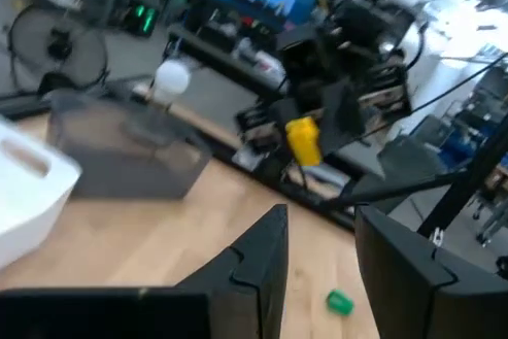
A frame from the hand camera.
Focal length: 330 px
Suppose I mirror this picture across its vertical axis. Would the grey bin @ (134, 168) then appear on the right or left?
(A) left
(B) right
B
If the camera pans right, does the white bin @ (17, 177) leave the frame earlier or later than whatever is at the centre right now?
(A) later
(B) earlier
B
